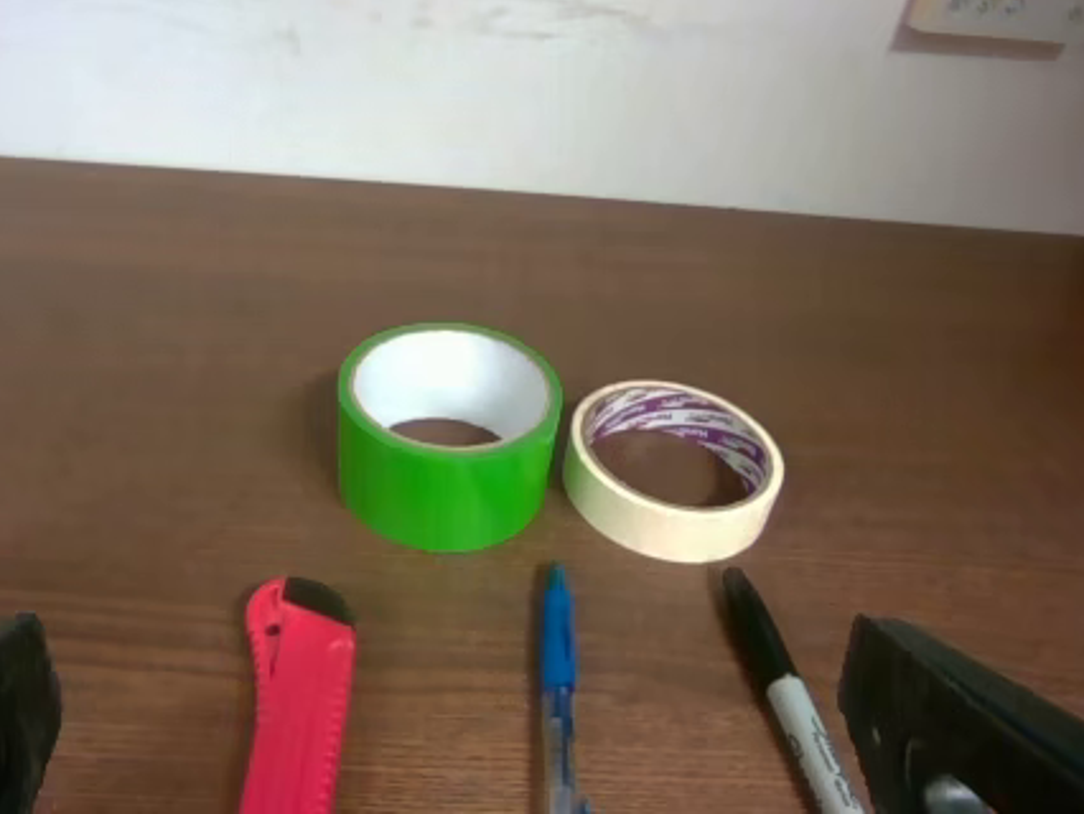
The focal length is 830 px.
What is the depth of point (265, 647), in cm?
26.9
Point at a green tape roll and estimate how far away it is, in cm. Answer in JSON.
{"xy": [449, 497], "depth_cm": 30.6}
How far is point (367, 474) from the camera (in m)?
0.315
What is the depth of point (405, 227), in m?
0.555
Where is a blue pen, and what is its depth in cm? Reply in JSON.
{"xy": [561, 723], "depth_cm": 26.2}
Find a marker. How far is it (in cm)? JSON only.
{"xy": [759, 647], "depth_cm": 29.1}
